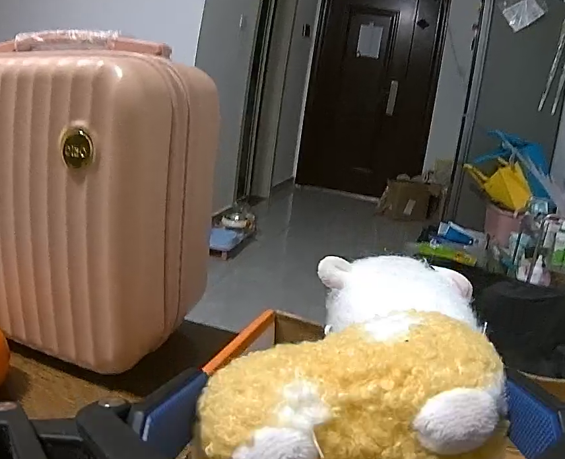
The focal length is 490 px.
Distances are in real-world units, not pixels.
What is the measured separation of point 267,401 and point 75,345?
278 mm

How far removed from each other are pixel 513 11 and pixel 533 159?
3.050 feet

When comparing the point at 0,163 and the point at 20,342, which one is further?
the point at 20,342

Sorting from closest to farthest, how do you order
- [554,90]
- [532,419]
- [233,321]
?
[532,419]
[233,321]
[554,90]

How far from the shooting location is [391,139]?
4.513 metres

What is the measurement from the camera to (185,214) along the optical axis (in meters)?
0.374

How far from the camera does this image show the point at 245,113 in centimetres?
351.0

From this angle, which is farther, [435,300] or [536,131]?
[536,131]

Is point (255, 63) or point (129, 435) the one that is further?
point (255, 63)

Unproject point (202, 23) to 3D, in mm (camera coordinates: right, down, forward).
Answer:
(-452, -1102, 2479)

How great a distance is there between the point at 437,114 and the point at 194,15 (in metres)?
2.681

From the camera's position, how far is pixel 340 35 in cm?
439.7

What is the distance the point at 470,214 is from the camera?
2.733 meters

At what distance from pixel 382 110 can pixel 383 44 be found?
63.2 centimetres

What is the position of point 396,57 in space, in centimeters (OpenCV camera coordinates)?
(101.5, -161.0, 430.4)

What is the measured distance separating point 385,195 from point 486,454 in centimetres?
406.5

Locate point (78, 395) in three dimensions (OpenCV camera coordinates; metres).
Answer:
(-0.157, 0.121, 0.337)

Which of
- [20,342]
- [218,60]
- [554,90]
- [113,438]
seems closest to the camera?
[113,438]

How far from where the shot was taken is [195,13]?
2449 millimetres

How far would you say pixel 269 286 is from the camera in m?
2.487

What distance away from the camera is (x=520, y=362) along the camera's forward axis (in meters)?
0.952

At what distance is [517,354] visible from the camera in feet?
3.155

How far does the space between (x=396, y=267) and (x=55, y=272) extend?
10.20 inches
